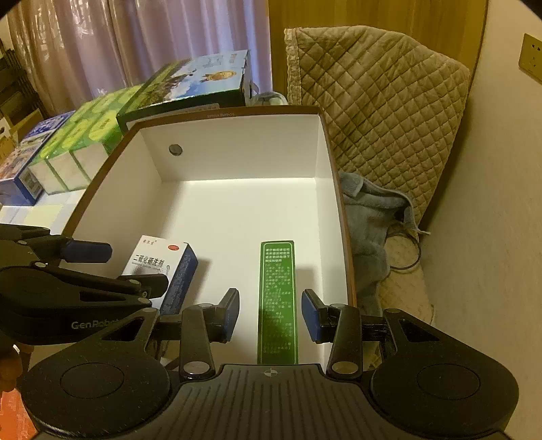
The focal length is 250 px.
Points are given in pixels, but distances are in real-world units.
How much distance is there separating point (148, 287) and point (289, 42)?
46.2 cm

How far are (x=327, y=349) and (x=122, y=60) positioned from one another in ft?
5.259

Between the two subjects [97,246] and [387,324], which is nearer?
[387,324]

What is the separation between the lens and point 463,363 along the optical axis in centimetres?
4.8

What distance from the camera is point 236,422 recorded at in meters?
0.040

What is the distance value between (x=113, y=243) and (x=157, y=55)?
134.3cm

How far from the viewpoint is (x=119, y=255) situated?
0.268 meters

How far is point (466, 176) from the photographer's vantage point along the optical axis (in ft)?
1.651

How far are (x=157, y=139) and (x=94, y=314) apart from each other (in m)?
0.284

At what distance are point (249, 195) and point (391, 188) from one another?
0.419 meters

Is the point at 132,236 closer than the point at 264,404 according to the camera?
No

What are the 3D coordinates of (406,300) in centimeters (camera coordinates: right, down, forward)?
(34.4, 16.6, 56.3)

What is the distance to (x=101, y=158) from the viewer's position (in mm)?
349

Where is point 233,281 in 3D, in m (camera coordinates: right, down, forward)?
(-0.041, 0.051, 0.274)

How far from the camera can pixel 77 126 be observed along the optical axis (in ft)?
1.260

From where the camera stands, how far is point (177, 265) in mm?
241

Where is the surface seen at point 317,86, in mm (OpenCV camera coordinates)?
(92, -292, 435)

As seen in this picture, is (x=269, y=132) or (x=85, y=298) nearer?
(x=85, y=298)

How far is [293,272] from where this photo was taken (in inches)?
8.38

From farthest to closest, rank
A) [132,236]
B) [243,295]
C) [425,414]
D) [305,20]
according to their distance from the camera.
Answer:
[305,20], [132,236], [243,295], [425,414]

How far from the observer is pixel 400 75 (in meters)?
0.391

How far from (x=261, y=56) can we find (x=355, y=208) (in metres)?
1.059

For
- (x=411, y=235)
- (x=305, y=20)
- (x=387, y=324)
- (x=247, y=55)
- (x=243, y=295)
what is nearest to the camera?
(x=387, y=324)
